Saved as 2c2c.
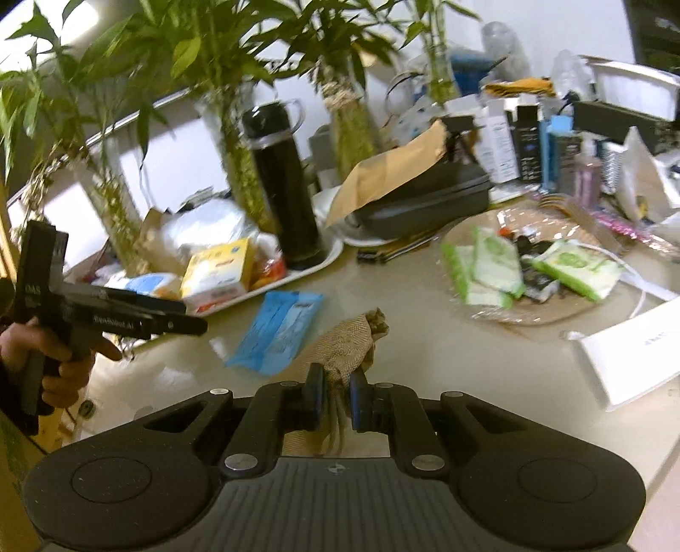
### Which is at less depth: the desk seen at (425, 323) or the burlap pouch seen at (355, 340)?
burlap pouch

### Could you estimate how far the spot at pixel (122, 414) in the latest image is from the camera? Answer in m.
0.314

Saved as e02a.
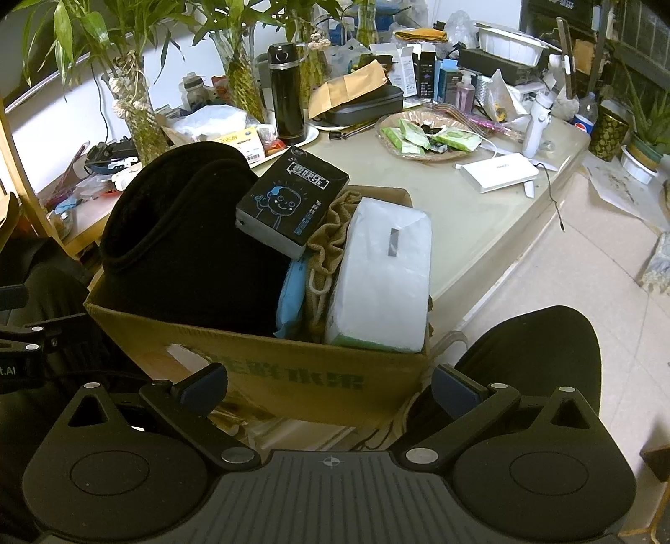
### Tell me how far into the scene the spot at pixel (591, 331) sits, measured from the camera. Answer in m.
0.192

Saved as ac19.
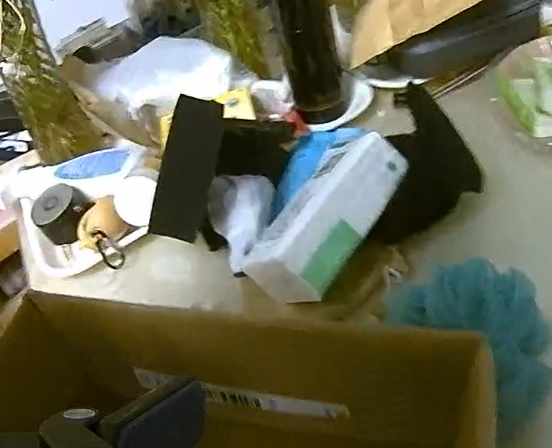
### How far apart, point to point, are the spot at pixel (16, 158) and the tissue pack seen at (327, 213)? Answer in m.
0.564

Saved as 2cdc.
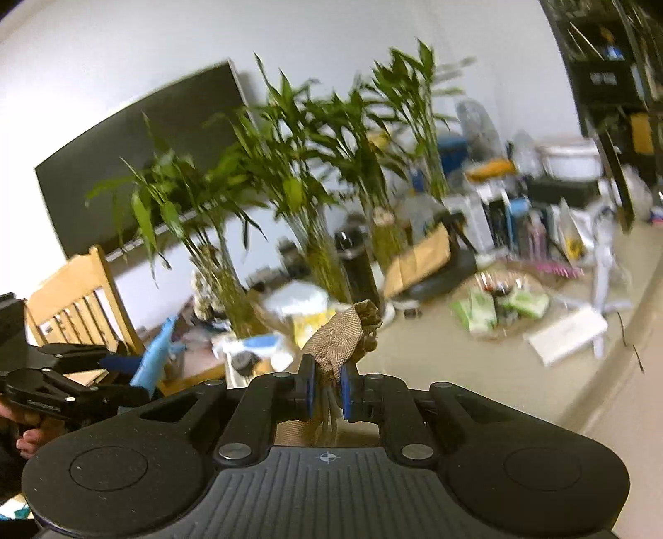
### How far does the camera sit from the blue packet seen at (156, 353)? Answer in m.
0.242

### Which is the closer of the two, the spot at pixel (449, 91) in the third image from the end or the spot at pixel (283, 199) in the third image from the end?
spot at pixel (283, 199) in the third image from the end

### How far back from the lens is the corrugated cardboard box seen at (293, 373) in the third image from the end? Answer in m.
0.201

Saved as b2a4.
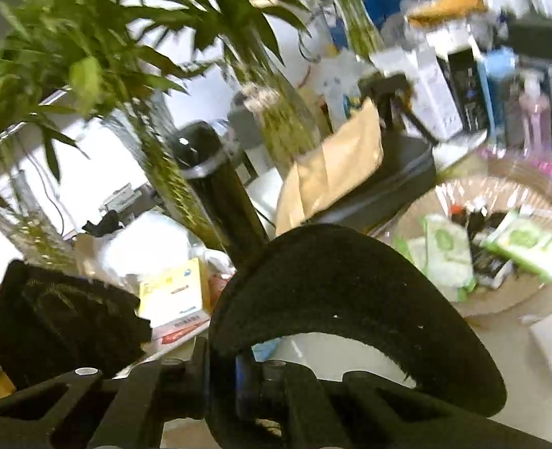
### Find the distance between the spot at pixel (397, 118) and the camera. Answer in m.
0.657

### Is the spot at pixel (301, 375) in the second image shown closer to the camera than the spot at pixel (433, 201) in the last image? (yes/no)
yes

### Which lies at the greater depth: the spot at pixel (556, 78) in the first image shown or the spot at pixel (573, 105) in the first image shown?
spot at pixel (556, 78) in the first image shown

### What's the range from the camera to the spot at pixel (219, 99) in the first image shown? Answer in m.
0.417

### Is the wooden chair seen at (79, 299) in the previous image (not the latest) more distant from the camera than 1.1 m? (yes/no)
no

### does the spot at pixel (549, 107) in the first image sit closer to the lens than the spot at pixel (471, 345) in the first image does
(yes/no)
no

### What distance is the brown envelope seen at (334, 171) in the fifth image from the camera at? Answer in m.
0.509

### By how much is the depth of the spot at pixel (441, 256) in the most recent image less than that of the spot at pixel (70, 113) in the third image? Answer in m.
0.301

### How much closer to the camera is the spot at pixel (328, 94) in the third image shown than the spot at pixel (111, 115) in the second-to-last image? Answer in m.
0.195

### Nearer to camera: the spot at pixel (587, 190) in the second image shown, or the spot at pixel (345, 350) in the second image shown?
spot at pixel (345, 350) in the second image shown

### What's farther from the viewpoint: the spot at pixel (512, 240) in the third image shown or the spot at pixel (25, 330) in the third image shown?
spot at pixel (512, 240) in the third image shown

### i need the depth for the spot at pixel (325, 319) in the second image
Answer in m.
0.205

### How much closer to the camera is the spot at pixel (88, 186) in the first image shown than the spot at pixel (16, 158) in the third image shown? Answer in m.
0.380

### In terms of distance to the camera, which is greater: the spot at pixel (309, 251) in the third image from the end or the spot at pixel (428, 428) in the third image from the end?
spot at pixel (309, 251) in the third image from the end

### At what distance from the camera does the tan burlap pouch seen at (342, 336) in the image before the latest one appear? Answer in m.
0.139

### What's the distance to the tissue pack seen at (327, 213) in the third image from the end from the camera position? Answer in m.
0.433

